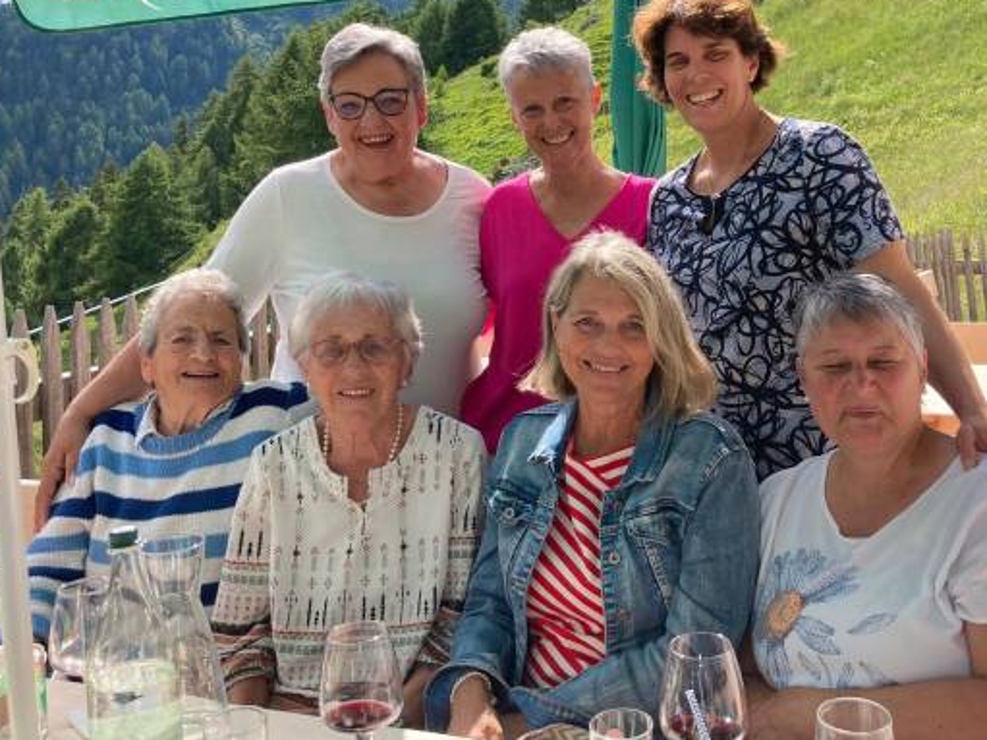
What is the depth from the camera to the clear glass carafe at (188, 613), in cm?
157.5
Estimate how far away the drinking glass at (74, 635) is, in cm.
175.9
